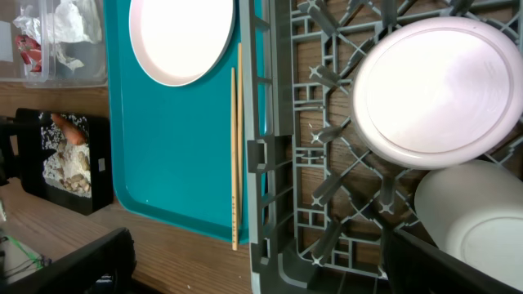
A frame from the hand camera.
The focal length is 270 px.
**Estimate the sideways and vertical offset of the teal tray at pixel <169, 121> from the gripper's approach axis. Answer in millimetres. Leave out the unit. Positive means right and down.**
[-140, +64]

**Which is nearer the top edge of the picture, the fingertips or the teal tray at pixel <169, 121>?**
the teal tray at pixel <169, 121>

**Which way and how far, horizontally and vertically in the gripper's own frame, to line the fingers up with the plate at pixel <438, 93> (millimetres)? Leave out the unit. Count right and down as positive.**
[+116, -31]

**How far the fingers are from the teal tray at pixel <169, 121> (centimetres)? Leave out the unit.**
35.1

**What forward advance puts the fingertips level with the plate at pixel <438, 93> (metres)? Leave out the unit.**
0.098

